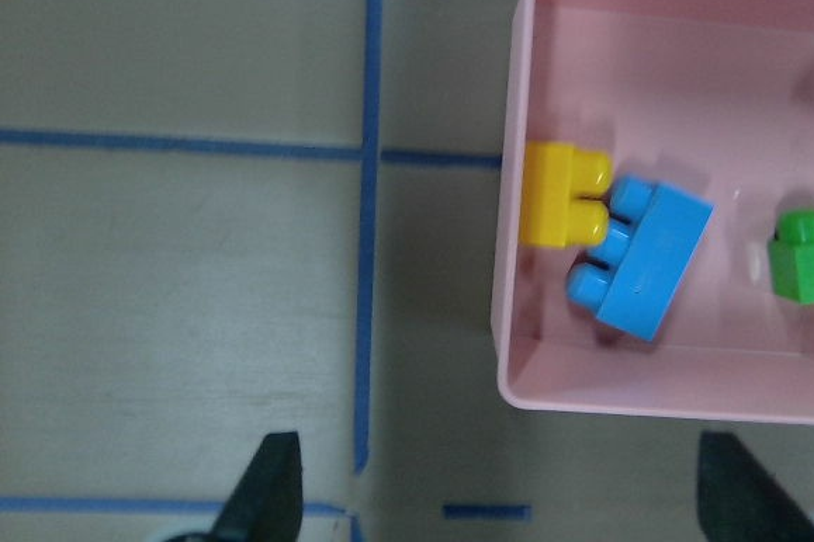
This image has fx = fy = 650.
**Question:** How far does the box at pixel (703, 395) sit to either side of the jaws? Measure in inches. Format: JSON Positive means right.
**Answer:** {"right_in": 4.8}

**Question:** Along the line the hand is pointing, how far ahead of the fingertips does the box at pixel (703, 395) lie? Measure in inches. Format: JSON
**Answer:** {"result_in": 7.5}

